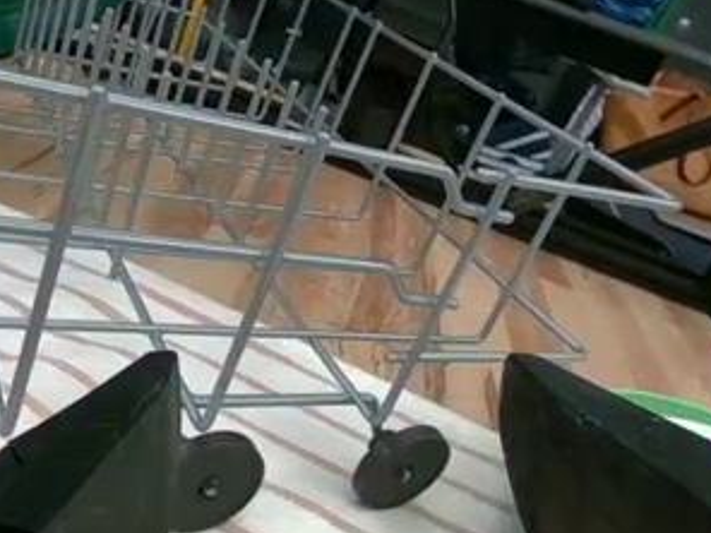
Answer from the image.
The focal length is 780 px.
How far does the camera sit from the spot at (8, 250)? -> The depth at the spot at (8, 250) is 15.2 inches.
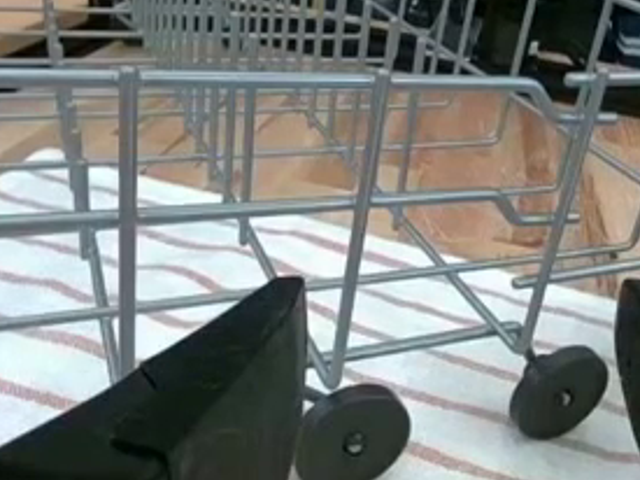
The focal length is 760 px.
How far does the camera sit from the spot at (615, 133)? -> The depth at the spot at (615, 133) is 24.9 inches.
